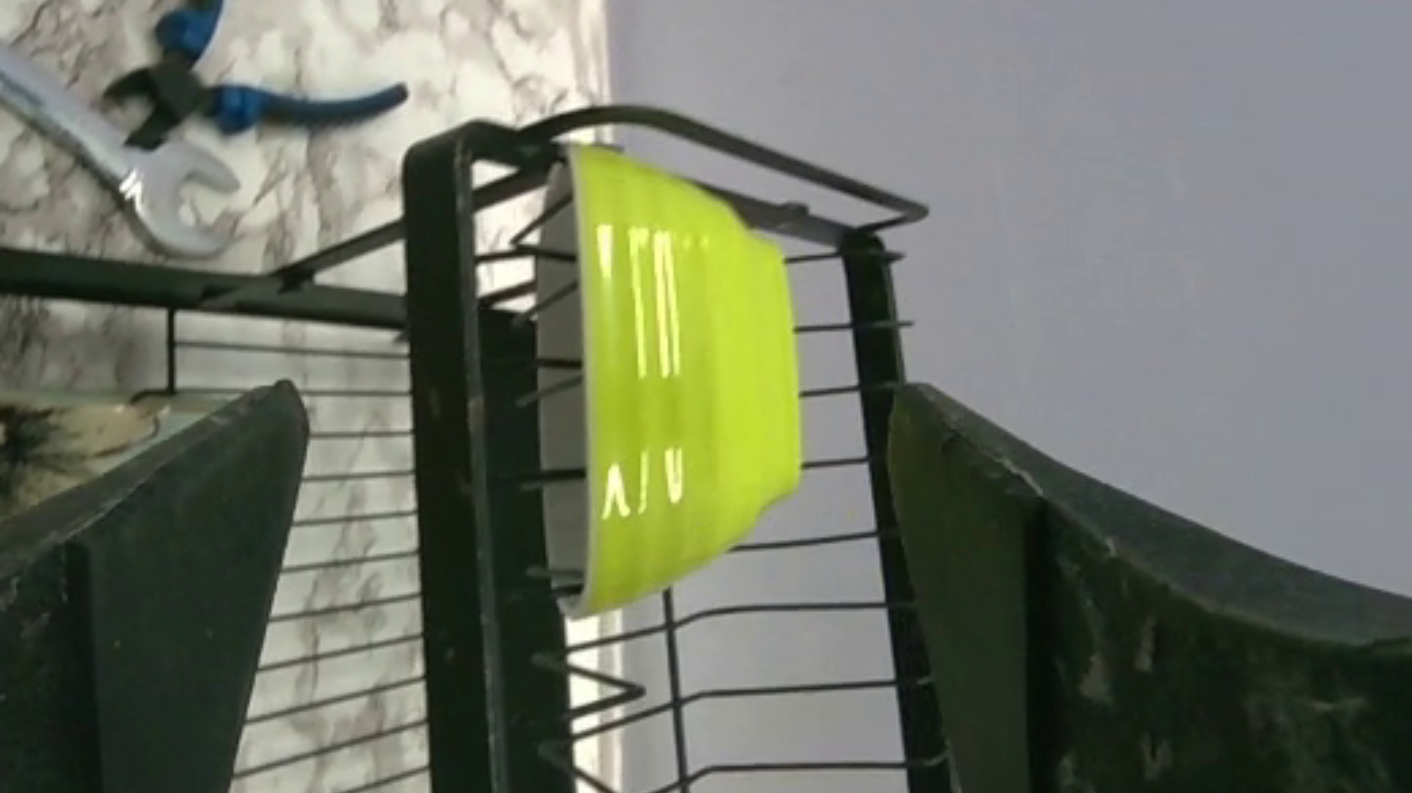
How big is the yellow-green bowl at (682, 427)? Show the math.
True span ≈ 8.2 cm
Edge pixels: (665, 176), (673, 580)
Span in the image = √((673 − 665)² + (580 − 176)²) = 404 px
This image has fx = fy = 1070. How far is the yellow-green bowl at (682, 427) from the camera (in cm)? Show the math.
Distance = focal length × true span / span in the image = 1070 × 8.2 / 404 = 21.7 cm
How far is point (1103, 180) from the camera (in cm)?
50.0
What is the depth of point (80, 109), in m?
0.410
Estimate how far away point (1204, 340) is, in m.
0.457
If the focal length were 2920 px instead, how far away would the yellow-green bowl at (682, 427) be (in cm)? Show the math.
Distance = focal length × true span / span in the image = 2920 × 8.2 / 404 = 59.3 cm
